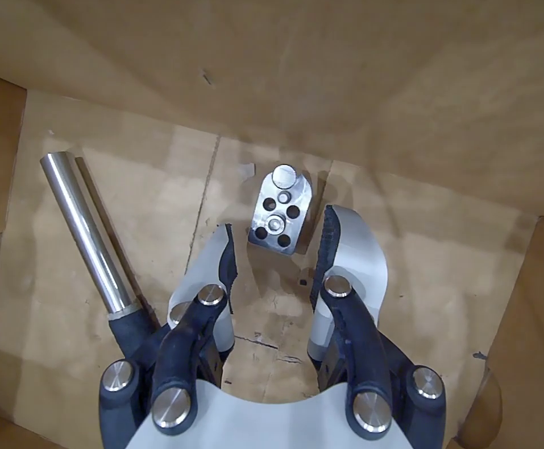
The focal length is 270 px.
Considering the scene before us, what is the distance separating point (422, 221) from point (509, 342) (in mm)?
85

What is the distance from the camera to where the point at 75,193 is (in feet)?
0.475

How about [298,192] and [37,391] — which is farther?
[37,391]

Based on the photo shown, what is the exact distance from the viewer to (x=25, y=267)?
0.159 meters

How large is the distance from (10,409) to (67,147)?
173 mm

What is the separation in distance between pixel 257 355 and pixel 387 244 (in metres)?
0.095

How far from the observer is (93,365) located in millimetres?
164

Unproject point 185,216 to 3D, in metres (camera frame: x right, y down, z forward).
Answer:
(-0.049, -0.003, 0.152)

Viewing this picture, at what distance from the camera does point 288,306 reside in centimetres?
15.0

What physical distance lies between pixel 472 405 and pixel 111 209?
237 mm

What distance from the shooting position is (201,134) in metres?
0.146

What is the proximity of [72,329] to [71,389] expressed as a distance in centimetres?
4.0

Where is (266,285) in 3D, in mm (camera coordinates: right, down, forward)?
(-5, 34, 150)

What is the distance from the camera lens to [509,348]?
14.0cm

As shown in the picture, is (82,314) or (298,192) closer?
(298,192)

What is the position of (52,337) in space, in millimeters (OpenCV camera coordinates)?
(-133, 68, 163)

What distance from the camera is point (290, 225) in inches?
5.11

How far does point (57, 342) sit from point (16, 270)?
4.9cm

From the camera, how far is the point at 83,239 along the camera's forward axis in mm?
146

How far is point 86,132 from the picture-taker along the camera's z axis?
0.489 ft
